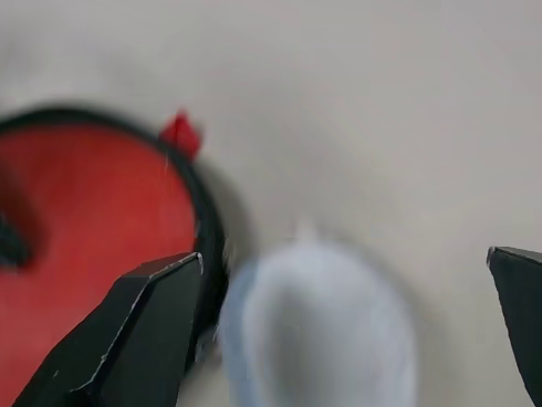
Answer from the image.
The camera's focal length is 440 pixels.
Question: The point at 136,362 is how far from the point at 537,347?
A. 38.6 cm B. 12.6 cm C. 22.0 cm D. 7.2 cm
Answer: D

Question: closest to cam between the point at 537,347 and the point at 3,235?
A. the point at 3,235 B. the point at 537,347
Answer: B

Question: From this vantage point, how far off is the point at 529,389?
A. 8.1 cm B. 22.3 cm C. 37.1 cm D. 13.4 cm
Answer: A

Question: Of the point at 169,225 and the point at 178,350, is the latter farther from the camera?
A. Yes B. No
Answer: B

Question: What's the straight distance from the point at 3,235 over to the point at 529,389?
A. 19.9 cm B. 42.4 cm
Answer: A

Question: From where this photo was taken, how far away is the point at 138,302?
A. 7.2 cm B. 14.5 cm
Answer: A

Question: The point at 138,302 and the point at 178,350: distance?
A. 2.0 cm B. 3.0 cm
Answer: A

